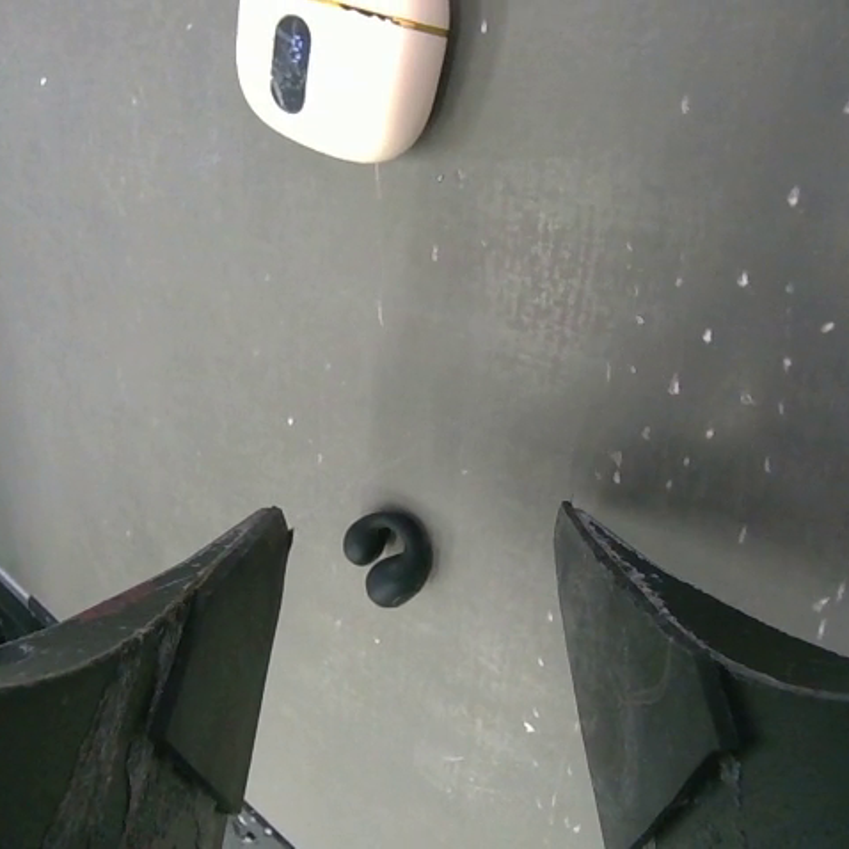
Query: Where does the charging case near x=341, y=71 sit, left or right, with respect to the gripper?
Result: Left.
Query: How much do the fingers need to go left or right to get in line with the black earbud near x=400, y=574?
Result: Left 0.6 cm.
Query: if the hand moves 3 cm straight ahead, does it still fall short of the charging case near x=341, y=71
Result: Yes.
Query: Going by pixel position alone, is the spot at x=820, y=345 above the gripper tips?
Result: Yes.
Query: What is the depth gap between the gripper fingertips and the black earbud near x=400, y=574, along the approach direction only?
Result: About 1.0 cm.
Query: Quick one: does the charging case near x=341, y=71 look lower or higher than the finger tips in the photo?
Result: Higher.
